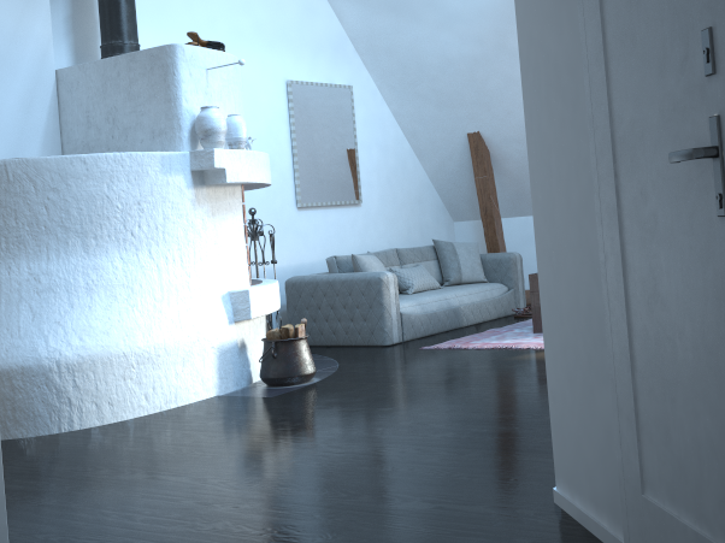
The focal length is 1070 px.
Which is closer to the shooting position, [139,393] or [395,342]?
[139,393]

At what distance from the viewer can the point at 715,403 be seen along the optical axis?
2391 millimetres

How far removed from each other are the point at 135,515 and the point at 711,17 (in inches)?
115

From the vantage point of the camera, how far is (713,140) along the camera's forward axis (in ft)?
7.29

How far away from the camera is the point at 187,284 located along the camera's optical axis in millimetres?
6890

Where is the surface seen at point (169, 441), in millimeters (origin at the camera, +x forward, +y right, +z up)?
(5590, -988, -867)

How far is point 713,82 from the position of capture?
221cm

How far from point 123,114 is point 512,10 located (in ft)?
13.1

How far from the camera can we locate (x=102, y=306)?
644 centimetres

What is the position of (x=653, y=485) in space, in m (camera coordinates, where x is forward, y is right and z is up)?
(2.84, 0.77, -0.57)

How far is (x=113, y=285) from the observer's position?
653 centimetres

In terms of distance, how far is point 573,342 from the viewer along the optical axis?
3.41 metres

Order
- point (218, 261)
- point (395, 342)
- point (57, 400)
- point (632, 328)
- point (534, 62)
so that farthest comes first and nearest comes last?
point (395, 342) > point (218, 261) > point (57, 400) > point (534, 62) > point (632, 328)

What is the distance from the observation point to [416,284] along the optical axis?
9.82 meters

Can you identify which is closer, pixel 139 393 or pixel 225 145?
pixel 139 393

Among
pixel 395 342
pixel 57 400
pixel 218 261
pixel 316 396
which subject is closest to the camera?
pixel 57 400

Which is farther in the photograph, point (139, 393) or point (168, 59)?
point (168, 59)

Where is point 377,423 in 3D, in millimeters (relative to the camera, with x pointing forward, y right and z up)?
(5550, 80, -777)

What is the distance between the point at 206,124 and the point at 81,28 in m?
1.81

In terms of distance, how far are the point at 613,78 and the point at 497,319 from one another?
7.47 metres

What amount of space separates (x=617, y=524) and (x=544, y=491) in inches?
29.9

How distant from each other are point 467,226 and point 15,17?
5.96 m

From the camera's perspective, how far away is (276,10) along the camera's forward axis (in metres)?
9.82
